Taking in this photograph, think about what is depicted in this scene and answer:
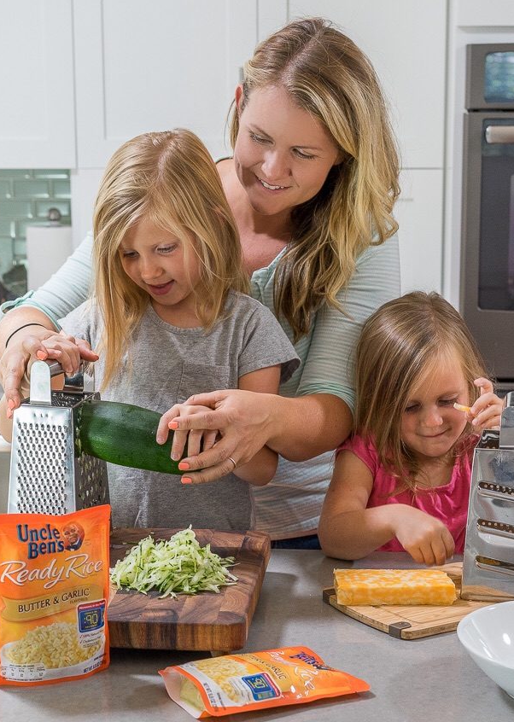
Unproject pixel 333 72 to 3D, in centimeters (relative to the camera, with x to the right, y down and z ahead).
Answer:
(11, -41, 129)

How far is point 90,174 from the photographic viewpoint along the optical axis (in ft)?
8.11

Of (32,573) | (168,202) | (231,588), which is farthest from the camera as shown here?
(168,202)

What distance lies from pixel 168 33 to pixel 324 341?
132 cm

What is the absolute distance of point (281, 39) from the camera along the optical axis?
1.34m

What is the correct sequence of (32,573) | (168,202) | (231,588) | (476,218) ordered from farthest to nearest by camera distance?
(476,218), (168,202), (231,588), (32,573)

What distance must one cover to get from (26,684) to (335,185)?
866 millimetres

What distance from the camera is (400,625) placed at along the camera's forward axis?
100cm

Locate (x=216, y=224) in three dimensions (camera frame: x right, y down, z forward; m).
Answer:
(-0.06, -0.19, 1.27)

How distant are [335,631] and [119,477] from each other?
44 cm

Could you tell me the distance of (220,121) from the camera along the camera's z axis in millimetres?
2410

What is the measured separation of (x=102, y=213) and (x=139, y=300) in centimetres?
15

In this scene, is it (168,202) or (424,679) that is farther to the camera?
(168,202)

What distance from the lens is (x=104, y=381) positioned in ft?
4.37

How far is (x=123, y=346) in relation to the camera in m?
1.32

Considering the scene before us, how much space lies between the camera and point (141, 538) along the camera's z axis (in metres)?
1.18

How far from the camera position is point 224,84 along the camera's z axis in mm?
2391

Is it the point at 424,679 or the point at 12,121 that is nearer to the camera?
the point at 424,679

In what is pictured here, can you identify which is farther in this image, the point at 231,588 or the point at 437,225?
the point at 437,225

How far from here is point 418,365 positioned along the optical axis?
1364 millimetres

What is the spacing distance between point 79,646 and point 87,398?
0.28 m

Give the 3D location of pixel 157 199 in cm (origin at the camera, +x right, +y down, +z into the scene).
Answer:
(-13, -22, 120)

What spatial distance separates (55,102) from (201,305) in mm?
1361
